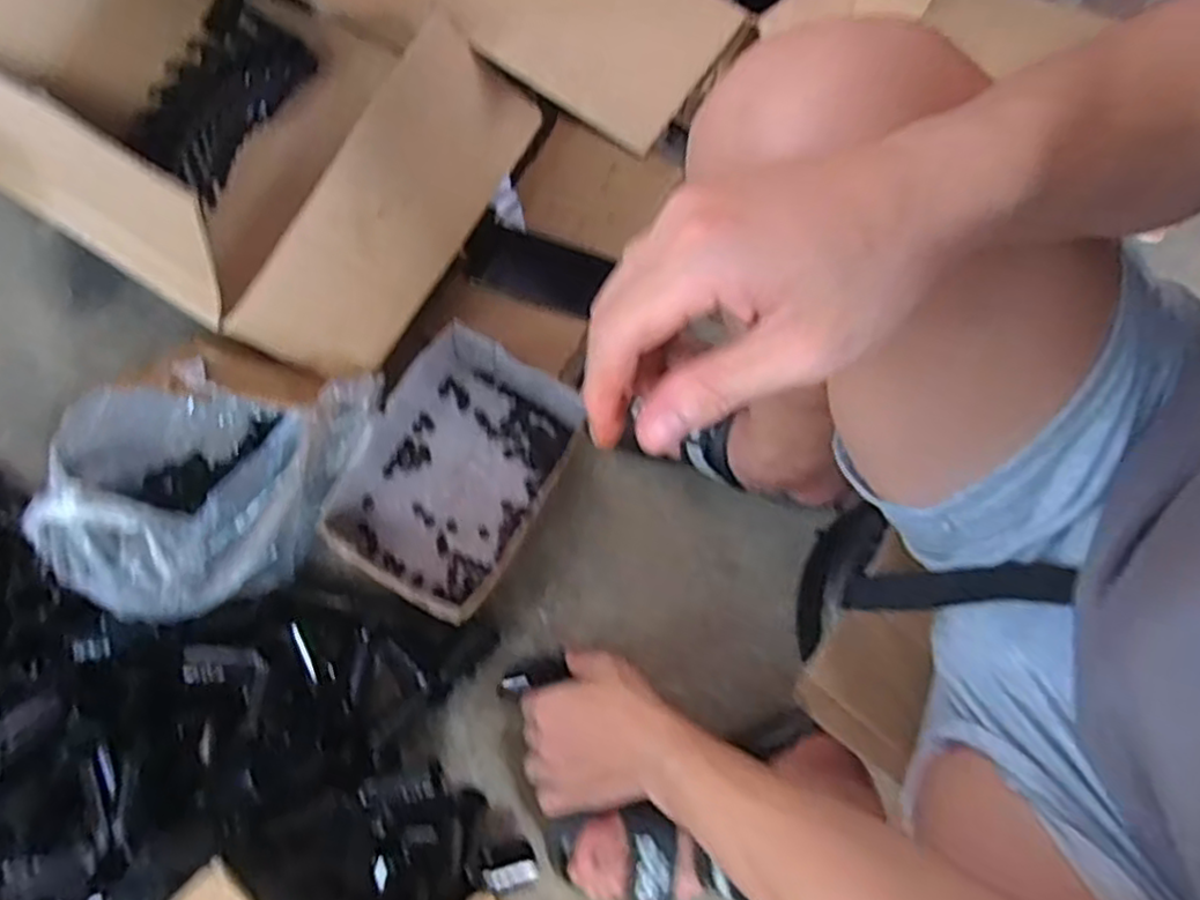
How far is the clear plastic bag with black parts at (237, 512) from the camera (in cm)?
62.9
